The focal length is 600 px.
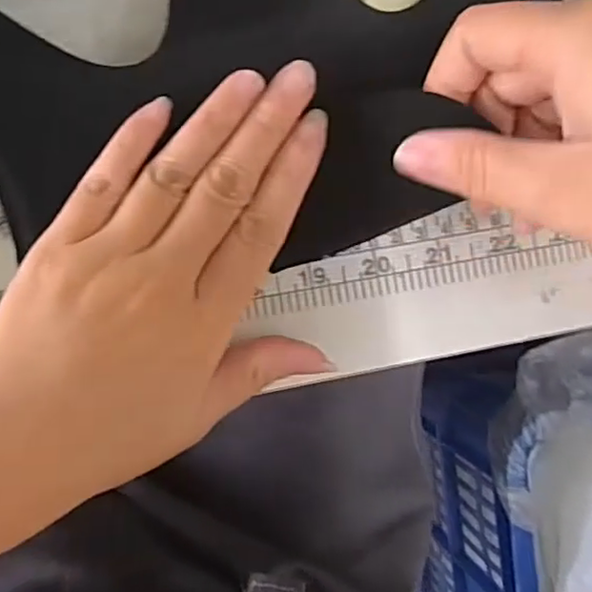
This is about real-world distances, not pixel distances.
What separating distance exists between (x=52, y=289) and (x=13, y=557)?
9.85 inches

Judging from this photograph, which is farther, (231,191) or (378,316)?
(378,316)

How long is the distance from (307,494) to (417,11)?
0.889 ft

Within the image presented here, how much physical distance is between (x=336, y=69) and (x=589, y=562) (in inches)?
14.69

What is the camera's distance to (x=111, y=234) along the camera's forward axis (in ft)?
0.60

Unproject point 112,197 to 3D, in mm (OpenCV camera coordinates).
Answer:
(-59, -32, 186)

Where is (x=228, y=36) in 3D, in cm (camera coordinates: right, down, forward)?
(-2.4, -9.2, 20.6)

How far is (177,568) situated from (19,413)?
0.22 metres

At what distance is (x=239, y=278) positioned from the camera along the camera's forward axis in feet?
0.64

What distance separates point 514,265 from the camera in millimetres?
246

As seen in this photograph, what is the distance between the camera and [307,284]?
0.23 meters

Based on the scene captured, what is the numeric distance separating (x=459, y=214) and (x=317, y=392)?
0.17 m

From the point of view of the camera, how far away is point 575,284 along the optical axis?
251 millimetres

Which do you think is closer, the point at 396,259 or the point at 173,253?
the point at 173,253

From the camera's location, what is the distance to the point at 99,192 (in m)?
0.18

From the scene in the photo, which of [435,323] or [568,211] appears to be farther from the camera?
[435,323]

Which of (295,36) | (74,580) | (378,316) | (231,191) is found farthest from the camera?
(74,580)

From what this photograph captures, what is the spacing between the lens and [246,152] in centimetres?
19.3

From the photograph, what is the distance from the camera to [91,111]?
0.20 metres

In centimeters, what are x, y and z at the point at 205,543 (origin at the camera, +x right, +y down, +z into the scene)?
(-5.4, 14.2, 35.9)

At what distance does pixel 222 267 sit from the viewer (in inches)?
7.57

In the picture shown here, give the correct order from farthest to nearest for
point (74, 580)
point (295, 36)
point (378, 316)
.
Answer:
point (74, 580) → point (378, 316) → point (295, 36)
